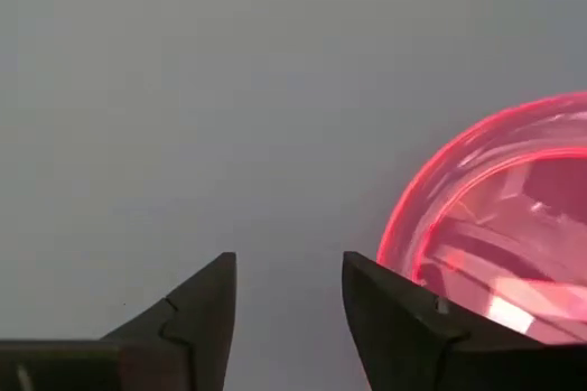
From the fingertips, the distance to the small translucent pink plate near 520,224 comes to 0.092 metres.
